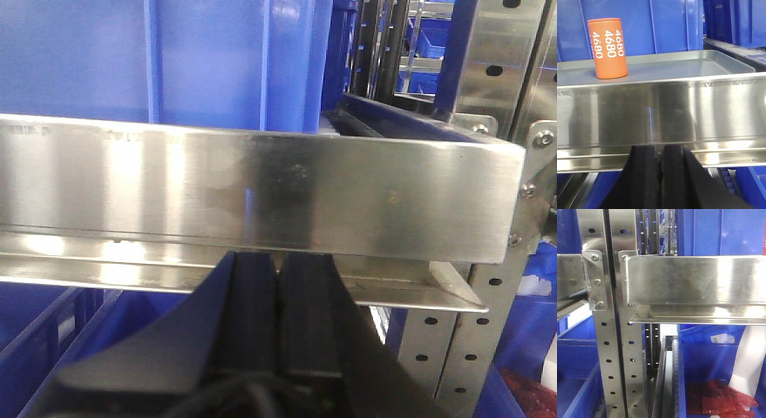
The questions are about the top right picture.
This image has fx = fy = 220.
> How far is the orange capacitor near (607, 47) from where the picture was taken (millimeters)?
311 mm
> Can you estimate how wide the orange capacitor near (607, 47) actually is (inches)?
2 in
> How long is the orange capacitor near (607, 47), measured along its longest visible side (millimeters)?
83 mm
